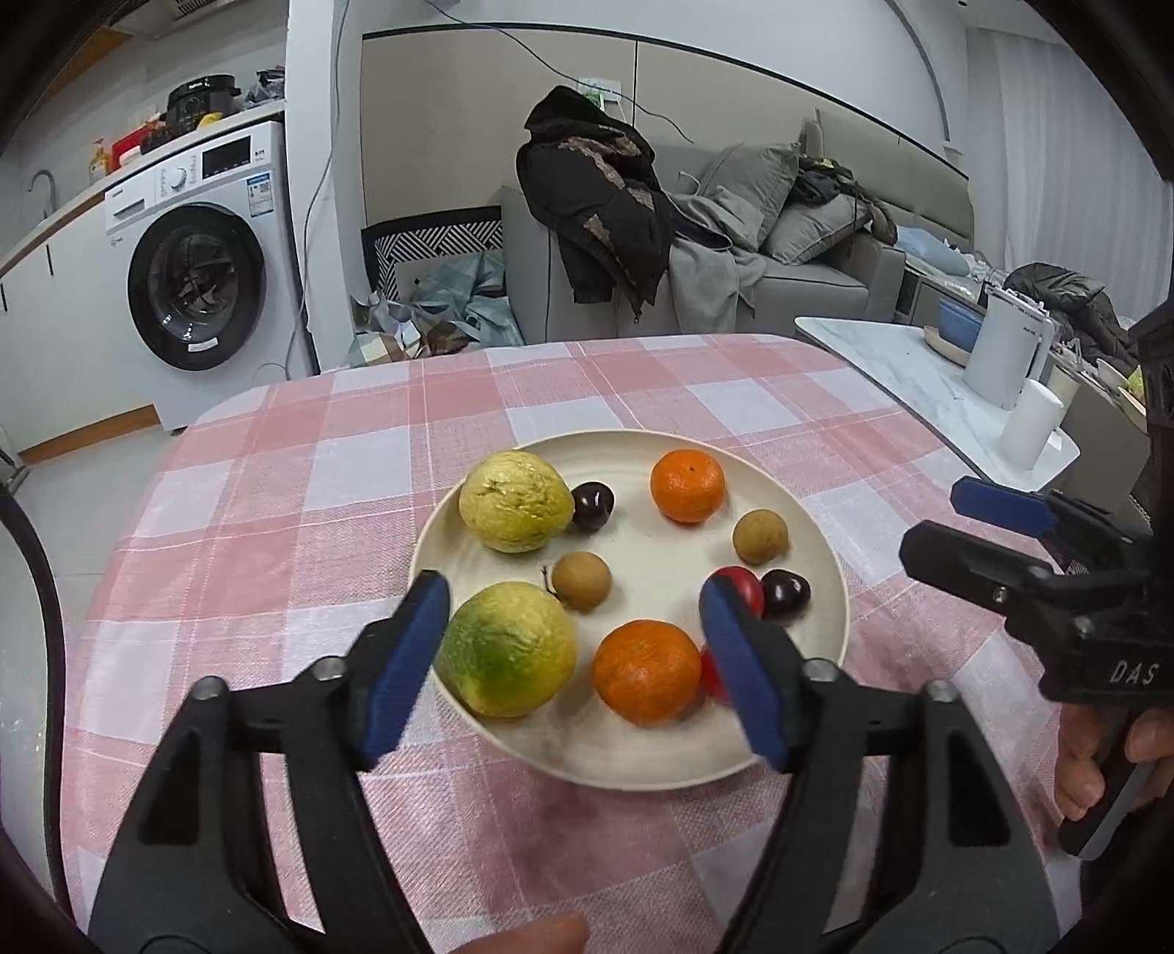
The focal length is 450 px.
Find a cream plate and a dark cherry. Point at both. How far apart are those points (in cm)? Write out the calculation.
Cream plate: pixel (822, 646), depth ≈ 16.0 cm
Dark cherry: pixel (591, 505), depth ≈ 22.4 cm
Gap across the image ≈ 11.4 cm
Depth gap = 22.4 - 16.0 = 6.4 cm
Straight-line distance = √(gap across the image² + depth gap²) = √(11.4² + 6.4²) = 13.1 cm
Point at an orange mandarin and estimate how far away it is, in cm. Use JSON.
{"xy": [646, 681], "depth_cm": 13.6}
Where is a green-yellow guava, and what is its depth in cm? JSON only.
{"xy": [508, 648], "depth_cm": 13.2}
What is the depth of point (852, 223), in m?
1.204
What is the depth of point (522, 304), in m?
1.353
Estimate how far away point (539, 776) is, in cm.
13.6
